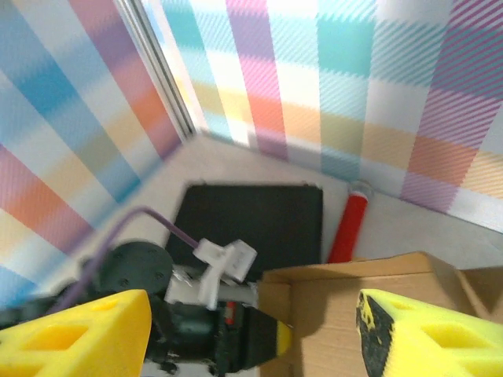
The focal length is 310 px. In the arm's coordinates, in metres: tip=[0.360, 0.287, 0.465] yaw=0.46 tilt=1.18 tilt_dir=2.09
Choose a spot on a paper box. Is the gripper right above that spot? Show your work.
Paper box: pixel (346, 314)
Where the gripper would land: below the picture
Gap right in the picture ≈ 0.058 m
Gap up in the picture ≈ 0.072 m
Picture right, in the arm's axes = (cos(yaw), sin(yaw)) = (cos(0.46), sin(0.46)) = (0.896, 0.444)
Picture up, in the arm's axes = (-sin(yaw), cos(yaw)) = (-0.444, 0.896)
Move = gap right · picture right + gap up · picture up = 0.058 · (0.896, 0.444) + 0.072 · (-0.444, 0.896) = (0.020, 0.090) m
Target = tip + move = (0.360, 0.287) + (0.020, 0.090) = (0.380, 0.377) m
Distance to move = √(0.020² + 0.090²) = 0.092 m
Lined up (within 0.02 m)? 0.092 ≥ 0.02, so no
